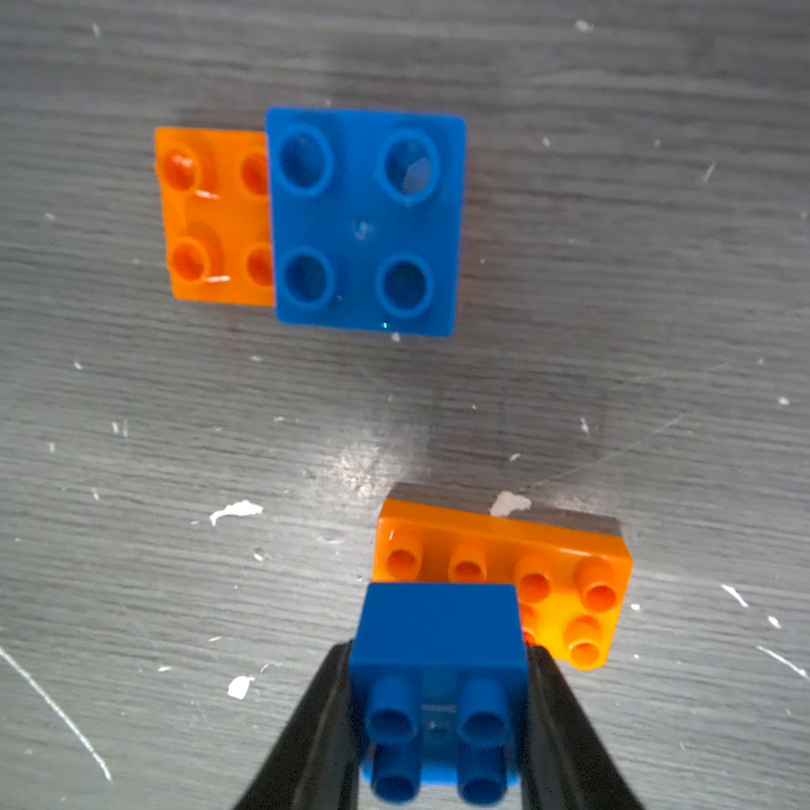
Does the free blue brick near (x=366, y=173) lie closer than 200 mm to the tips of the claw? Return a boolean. True
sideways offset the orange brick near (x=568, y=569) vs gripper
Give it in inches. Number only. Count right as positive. 1.0
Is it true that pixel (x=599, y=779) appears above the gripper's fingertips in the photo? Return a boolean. False
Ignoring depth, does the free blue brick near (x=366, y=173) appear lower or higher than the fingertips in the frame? Higher
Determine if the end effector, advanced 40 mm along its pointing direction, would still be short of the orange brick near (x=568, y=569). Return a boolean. False
